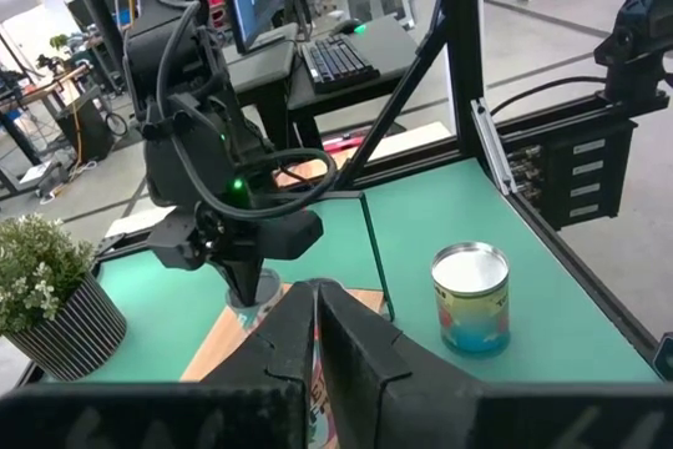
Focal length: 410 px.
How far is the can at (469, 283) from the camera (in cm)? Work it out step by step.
Physical span: about 10.9 cm
Endpoints: (469, 242), (471, 352)
Span in the image = sqrt((471 - 469)^2 + (352 - 242)^2) = 110 px
Distance = focal length * physical span / span in the image = 410 * 10.9 / 110 = 40.6 cm
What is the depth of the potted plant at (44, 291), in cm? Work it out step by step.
Physical span: about 14.8 cm
Endpoints: (12, 342), (76, 242)
Span in the image = sqrt((76 - 12)^2 + (342 - 242)^2) = 119 px
Distance = focal length * physical span / span in the image = 410 * 14.8 / 119 = 51.0 cm
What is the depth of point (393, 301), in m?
0.492
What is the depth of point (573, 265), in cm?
44.6
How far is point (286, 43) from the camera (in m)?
1.198
